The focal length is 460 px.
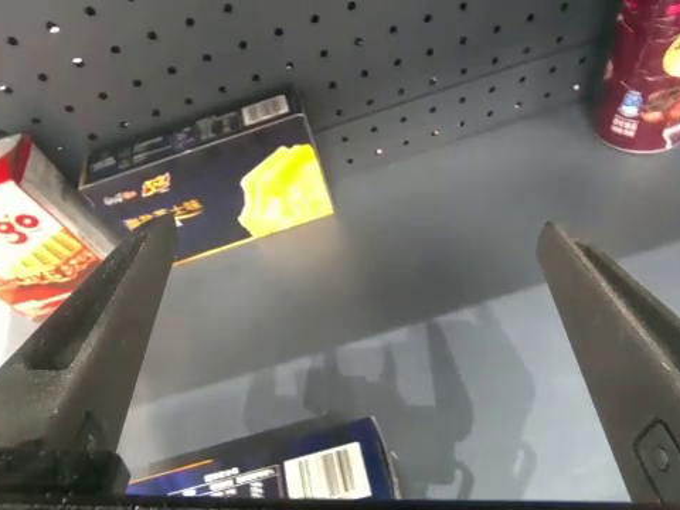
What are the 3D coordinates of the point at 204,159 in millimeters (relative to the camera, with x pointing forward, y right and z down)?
(313, -92, -64)

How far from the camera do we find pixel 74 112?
0.991 ft

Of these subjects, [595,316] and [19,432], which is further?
[595,316]

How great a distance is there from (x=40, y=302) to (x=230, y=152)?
19.8cm

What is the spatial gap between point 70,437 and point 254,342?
0.261 meters

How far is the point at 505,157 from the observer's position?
390 millimetres

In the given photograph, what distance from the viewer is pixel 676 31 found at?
290mm

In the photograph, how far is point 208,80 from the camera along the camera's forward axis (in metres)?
0.313

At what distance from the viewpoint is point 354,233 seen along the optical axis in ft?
1.221

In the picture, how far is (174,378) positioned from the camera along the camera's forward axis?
1.060 feet

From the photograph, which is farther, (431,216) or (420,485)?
(431,216)

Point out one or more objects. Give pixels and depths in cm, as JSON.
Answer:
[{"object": "blue box", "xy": [278, 475], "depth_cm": 17.0}]

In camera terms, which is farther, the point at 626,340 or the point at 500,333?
the point at 500,333

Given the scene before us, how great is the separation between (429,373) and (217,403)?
0.142m

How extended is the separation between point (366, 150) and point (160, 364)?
9.22 inches

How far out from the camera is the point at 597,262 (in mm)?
105

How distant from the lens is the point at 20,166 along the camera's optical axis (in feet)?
0.925

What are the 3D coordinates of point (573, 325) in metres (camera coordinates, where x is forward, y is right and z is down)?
(0.109, 0.054, 0.016)
